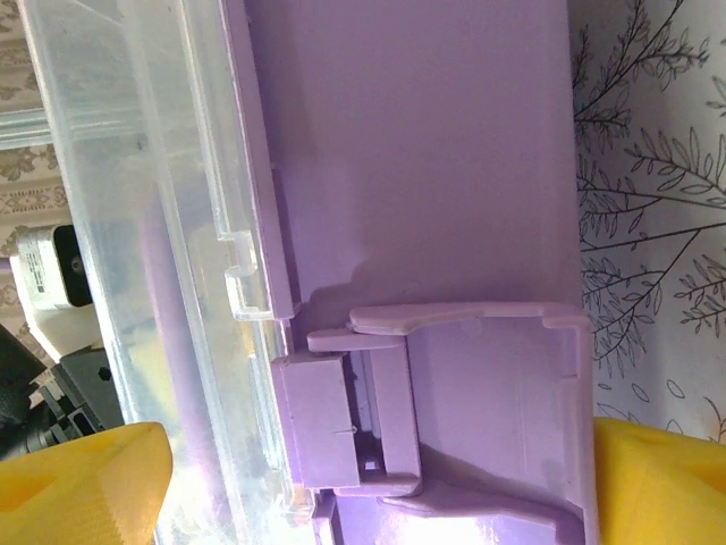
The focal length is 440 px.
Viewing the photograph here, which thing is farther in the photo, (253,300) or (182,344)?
(182,344)

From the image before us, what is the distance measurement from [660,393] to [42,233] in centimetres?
25.9

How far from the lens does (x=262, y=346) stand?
0.308 feet

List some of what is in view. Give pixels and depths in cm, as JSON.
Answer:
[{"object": "purple latch", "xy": [454, 397], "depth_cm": 8.4}]

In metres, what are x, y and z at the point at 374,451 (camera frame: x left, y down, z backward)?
(-0.002, 0.036, -0.089)

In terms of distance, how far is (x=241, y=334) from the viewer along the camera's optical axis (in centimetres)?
9.9

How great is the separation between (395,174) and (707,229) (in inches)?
2.93

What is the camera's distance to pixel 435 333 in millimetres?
83

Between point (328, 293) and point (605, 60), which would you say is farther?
point (605, 60)

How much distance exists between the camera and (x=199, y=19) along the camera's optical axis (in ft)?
0.27

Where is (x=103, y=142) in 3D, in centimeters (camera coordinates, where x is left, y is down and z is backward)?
(6.2, -3.1, -10.3)

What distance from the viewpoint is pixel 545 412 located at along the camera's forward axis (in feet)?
0.26

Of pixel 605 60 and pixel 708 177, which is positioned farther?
pixel 605 60

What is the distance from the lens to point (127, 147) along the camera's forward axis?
102 millimetres

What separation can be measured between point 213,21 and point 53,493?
0.08 metres

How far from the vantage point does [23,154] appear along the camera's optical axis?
26.56 inches

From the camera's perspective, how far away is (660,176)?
11.1 cm
